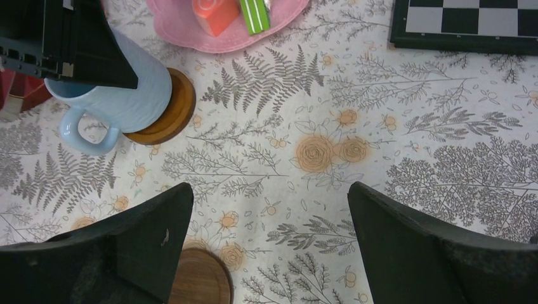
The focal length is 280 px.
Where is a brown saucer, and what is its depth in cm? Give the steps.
Position in the image: (172, 121)
Endpoints: (145, 144), (188, 79)
Size in pixels = √((188 − 145)² + (144 − 79)²) = 78 px
True size ≈ 9.8 cm
Depth = focal length × true size ÷ size in pixels = 280 × 9.8 ÷ 78 = 35.2 cm
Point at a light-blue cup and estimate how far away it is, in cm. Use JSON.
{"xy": [127, 109], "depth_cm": 28.9}
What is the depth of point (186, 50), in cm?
38.7
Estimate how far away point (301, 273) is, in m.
0.27
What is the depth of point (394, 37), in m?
0.31
